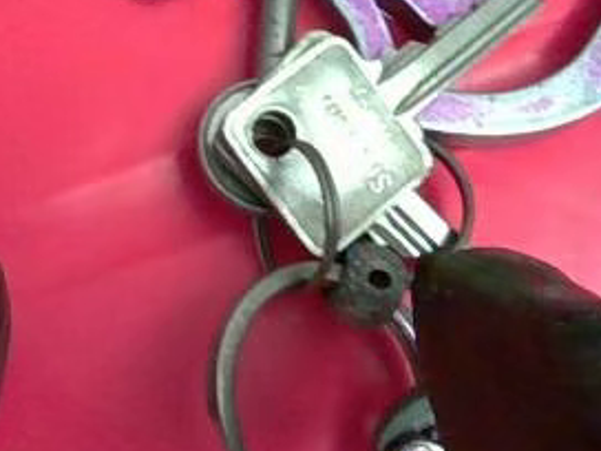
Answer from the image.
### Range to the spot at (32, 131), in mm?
115 millimeters

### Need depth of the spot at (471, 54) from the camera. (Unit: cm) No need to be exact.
12 centimeters

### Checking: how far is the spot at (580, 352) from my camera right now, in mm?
72 millimeters

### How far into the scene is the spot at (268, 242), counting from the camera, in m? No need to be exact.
0.12 meters

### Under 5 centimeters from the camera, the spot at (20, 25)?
No

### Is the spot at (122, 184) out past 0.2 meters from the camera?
No

